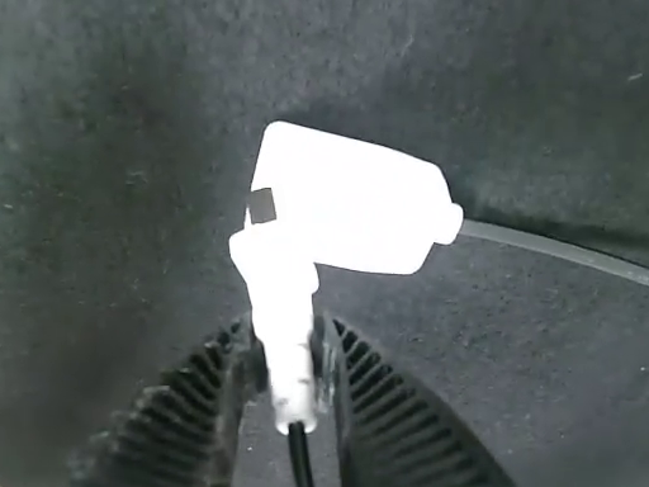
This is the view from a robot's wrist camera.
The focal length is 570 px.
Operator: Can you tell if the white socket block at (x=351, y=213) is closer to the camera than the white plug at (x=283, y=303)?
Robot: Nope.
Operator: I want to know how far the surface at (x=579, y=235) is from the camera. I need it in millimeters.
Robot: 169 mm from the camera.
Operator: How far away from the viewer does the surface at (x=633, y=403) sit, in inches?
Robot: About 8.4 in from the camera.
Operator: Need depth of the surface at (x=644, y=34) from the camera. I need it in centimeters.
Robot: Approximately 13.5 cm.
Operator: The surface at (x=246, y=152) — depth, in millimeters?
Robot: Maybe 156 mm.
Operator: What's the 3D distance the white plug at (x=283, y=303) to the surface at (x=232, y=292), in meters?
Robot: My estimate is 0.072 m.
